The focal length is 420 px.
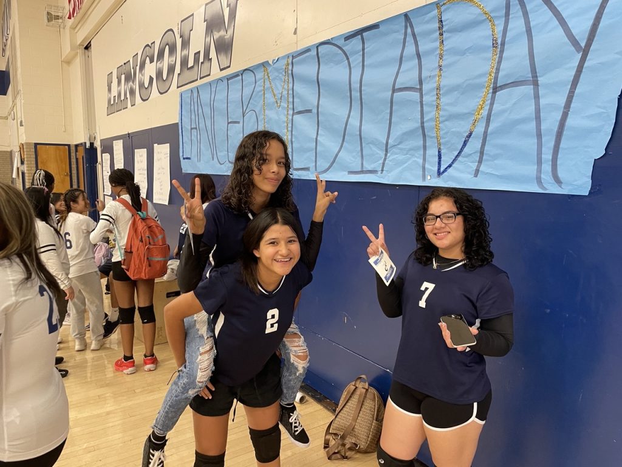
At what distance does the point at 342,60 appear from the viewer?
2.35m

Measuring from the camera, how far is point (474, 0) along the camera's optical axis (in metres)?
1.70

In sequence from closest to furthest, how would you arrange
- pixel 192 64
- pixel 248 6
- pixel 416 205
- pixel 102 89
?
pixel 416 205, pixel 248 6, pixel 192 64, pixel 102 89

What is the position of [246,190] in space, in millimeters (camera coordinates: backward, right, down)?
(-1546, -240, -161)

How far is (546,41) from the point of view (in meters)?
1.49

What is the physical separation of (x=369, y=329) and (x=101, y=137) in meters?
6.50

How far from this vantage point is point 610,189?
139 cm

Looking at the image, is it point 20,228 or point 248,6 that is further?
point 248,6

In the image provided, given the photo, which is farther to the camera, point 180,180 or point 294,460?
point 180,180

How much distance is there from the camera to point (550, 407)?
162 centimetres

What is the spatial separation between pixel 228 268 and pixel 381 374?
4.46 ft

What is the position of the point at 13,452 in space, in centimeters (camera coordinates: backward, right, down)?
(-114, -82, 60)

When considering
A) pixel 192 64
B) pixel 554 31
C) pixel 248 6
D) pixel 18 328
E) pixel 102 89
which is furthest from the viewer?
pixel 102 89

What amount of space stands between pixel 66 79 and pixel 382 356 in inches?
395

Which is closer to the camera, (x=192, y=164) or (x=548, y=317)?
(x=548, y=317)

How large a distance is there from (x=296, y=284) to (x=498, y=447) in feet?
3.82

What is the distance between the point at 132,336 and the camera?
3.27 meters

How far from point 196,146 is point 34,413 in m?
3.17

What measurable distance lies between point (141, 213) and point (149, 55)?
2.81 metres

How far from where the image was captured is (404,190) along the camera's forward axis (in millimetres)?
2121

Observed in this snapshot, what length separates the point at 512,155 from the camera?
1626 mm

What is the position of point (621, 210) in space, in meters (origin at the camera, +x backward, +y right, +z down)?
(-1.37, 1.02, -0.07)

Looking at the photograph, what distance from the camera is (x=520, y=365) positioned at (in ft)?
5.62
